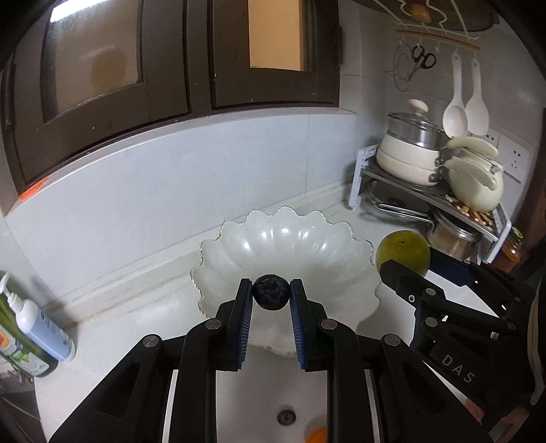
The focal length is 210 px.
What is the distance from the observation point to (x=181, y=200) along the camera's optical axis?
0.319 m

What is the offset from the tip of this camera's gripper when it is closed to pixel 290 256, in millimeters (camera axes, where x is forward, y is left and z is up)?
(266, -38, -13)

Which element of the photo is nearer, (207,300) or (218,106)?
(207,300)

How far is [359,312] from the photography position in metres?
0.248

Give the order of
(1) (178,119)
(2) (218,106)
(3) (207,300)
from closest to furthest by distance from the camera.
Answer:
(3) (207,300) → (1) (178,119) → (2) (218,106)

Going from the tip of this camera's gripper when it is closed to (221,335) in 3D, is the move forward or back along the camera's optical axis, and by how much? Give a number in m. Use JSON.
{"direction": "back", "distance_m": 0.058}

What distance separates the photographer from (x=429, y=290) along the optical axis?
3.64 inches

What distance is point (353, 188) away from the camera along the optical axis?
0.486m

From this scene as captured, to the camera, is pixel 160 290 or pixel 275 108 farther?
pixel 275 108

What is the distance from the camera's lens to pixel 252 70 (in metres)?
0.319

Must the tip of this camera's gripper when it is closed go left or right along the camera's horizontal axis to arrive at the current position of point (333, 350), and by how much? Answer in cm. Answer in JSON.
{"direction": "right", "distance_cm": 2.2}

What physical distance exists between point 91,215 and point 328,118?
19.35 inches

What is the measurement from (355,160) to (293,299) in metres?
0.551

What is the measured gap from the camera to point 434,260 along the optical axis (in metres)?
0.133

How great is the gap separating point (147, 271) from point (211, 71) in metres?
0.378

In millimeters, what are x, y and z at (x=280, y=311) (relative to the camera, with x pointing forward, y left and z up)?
(304, -15, -123)

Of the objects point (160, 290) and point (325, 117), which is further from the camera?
point (325, 117)

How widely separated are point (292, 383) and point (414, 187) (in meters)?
0.431

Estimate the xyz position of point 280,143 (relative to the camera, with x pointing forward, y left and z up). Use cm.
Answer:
(37.5, -1.9, 16.7)

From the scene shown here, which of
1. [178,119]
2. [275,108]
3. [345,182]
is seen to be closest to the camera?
[178,119]

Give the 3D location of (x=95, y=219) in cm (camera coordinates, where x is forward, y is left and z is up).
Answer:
(23.7, 26.8, 1.8)

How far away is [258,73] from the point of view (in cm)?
32.8

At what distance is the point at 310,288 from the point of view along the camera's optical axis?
0.339m

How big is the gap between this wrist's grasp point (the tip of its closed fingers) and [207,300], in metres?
0.175

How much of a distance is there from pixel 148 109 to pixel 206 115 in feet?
0.355

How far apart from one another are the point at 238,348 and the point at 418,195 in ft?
1.495

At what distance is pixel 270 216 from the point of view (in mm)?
412
